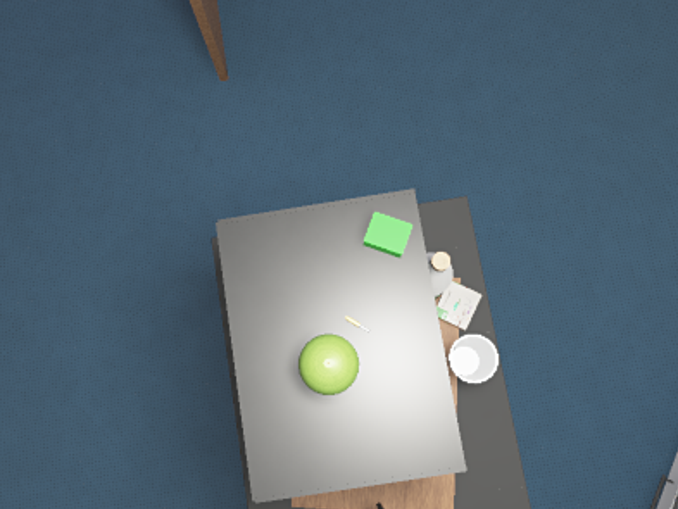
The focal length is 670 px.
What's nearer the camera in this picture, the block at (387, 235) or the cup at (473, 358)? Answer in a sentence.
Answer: Of the block at (387, 235) and the cup at (473, 358), the shallower in depth is the block.
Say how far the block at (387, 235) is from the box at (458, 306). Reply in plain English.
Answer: Straight-line distance, the block at (387, 235) to the box at (458, 306): 45 cm.
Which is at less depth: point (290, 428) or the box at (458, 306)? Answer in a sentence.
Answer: Looking at point (290, 428) and the box at (458, 306), what sits nearer the lens is point (290, 428).
